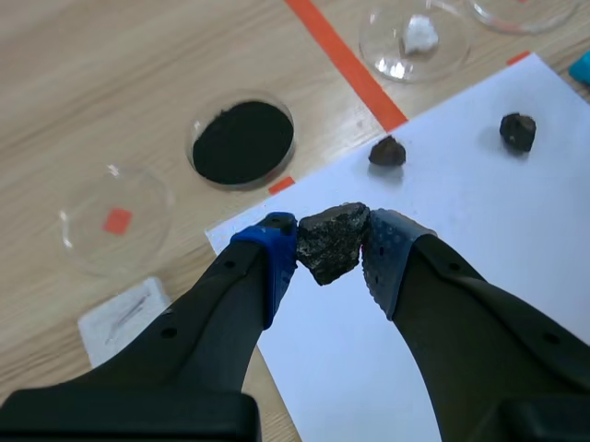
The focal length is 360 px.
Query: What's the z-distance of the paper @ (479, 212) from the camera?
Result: About 25.2cm
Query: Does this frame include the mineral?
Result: Yep
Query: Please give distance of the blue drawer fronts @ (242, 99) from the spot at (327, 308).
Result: Can't see any blue drawer fronts
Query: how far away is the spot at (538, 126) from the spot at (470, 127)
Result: About 4.9cm
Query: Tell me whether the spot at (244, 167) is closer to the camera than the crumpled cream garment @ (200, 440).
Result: Not visible
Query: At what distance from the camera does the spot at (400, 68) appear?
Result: About 30.1cm
